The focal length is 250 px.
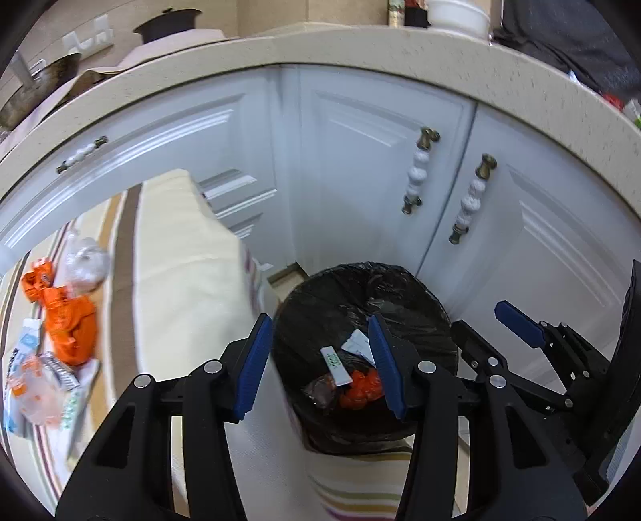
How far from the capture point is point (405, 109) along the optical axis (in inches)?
9.86

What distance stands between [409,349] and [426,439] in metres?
0.045

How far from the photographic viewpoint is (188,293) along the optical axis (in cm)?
16.0

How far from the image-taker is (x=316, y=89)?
1.183ft

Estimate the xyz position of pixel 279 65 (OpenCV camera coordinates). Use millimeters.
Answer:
(-86, -397, 388)

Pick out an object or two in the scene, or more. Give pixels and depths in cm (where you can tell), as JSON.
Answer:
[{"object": "orange wrapper", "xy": [66, 316]}, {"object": "beige counter", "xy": [360, 52], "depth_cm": 22.2}, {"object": "white strip", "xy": [335, 364], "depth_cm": 34.4}, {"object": "striped cloth-covered table", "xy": [176, 281], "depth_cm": 16.7}, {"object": "black liner", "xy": [405, 293], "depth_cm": 39.7}, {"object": "clear crumpled bag", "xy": [86, 262]}]

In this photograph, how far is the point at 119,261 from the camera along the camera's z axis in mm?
180

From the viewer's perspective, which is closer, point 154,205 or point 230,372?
point 230,372

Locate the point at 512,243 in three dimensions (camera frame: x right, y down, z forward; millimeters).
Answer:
(216, -18, 218)

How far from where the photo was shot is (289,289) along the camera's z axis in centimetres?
84.3

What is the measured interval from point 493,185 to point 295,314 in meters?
0.308

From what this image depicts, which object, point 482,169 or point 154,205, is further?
point 154,205

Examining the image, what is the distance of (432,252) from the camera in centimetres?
33.5

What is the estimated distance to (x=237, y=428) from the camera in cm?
10.3

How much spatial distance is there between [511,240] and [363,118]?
259 mm

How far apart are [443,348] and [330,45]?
467 millimetres

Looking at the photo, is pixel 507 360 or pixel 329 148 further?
pixel 329 148

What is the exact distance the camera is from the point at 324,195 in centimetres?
50.3
